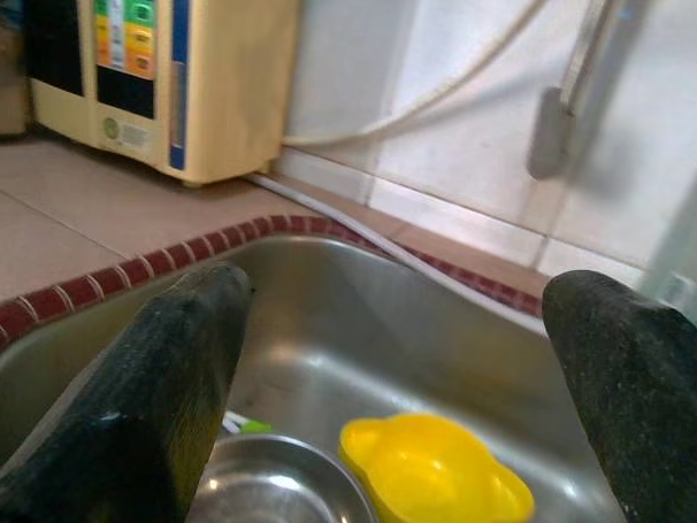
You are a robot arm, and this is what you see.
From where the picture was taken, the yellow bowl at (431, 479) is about 354 millimetres away.
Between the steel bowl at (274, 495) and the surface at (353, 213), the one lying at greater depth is the surface at (353, 213).
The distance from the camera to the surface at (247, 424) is 396 millimetres.
